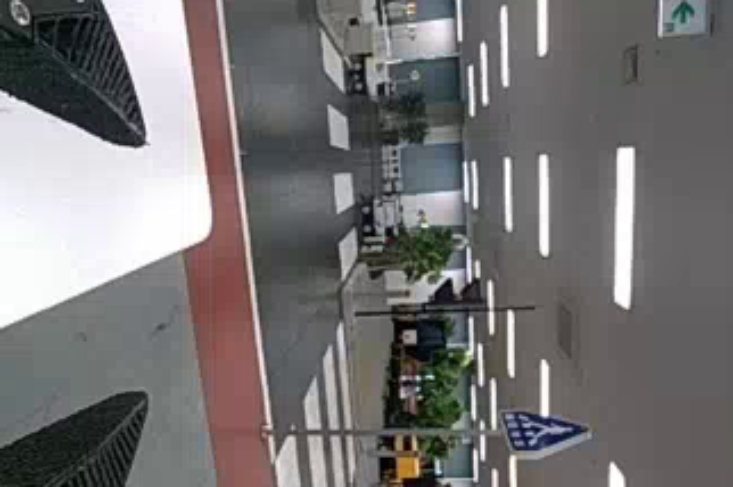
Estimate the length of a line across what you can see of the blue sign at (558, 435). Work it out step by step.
Actual span ≈ 46.0 cm
Edges: (506, 435), (588, 435)
Span in the image = 588 − 506 = 82 px
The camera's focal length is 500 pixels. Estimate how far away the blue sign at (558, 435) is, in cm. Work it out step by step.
Distance from the camera = focal length × actual span ÷ span in the image = 500 × 46.0 ÷ 82 = 280.5 cm
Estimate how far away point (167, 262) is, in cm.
213.5
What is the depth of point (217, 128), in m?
2.780
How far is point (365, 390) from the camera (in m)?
8.393
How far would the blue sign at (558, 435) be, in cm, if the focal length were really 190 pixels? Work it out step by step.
Distance from the camera = focal length × actual span ÷ span in the image = 190 × 46.0 ÷ 82 = 106.6 cm
